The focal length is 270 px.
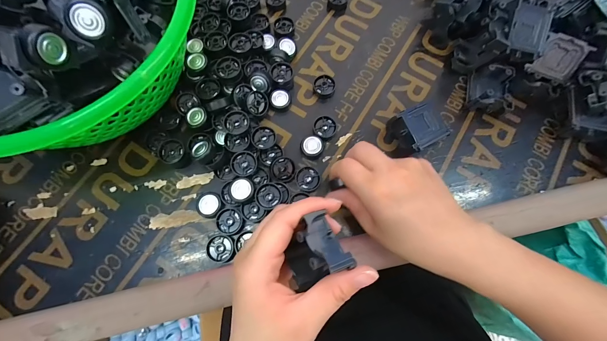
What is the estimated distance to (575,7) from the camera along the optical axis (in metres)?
0.286

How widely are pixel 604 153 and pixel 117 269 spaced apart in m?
0.482

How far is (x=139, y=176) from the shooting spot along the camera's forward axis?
269 millimetres

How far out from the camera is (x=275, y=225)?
0.175m

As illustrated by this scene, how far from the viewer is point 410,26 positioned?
32.6 cm

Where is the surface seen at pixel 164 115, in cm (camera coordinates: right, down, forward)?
(-14.5, -5.7, 28.4)

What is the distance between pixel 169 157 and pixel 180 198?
0.134ft

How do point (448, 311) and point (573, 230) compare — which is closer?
point (448, 311)

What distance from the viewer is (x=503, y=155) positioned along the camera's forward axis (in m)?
0.285

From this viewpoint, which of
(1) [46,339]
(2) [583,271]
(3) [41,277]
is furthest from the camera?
(2) [583,271]

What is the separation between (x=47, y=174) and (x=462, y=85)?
44.2 centimetres

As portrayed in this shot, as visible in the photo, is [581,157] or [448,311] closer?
[581,157]

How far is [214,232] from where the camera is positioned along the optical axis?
25.4 centimetres

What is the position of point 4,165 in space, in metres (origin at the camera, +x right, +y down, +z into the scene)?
(-0.295, -0.005, 0.269)

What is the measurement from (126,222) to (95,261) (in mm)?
42

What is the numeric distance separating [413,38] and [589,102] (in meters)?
0.182

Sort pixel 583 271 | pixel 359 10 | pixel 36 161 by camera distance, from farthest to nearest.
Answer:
pixel 583 271 > pixel 359 10 > pixel 36 161

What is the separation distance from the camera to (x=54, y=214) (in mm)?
257

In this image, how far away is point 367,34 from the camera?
12.69 inches

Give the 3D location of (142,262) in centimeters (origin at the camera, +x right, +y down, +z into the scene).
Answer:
(-14.6, 8.4, 24.7)

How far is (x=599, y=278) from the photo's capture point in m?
0.512

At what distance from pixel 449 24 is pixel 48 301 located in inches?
18.62

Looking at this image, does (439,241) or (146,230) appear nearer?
(439,241)
